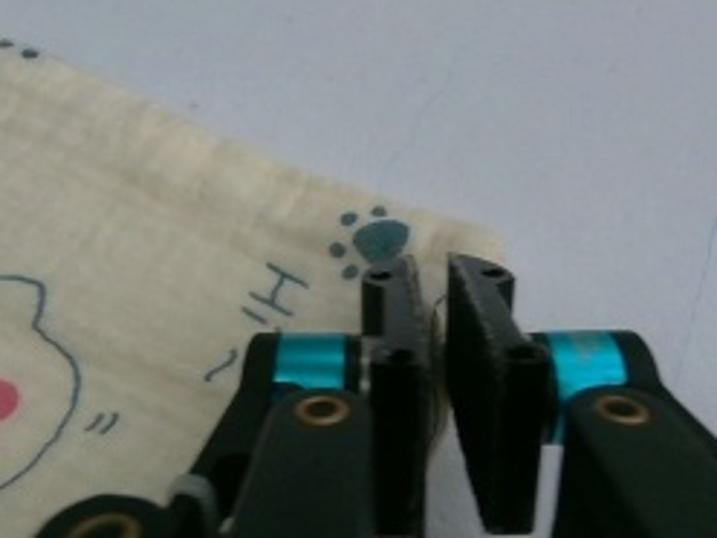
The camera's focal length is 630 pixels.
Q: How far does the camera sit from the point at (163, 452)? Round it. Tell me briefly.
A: The camera sees the point at (163, 452) at a depth of 11 cm.
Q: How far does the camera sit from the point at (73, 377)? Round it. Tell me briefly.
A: The camera sees the point at (73, 377) at a depth of 11 cm.
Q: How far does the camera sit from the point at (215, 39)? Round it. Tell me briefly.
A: The camera sees the point at (215, 39) at a depth of 16 cm.
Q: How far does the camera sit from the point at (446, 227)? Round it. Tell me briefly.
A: The camera sees the point at (446, 227) at a depth of 14 cm.
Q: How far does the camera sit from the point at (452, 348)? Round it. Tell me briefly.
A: The camera sees the point at (452, 348) at a depth of 9 cm.
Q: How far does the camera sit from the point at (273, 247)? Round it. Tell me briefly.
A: The camera sees the point at (273, 247) at a depth of 13 cm.
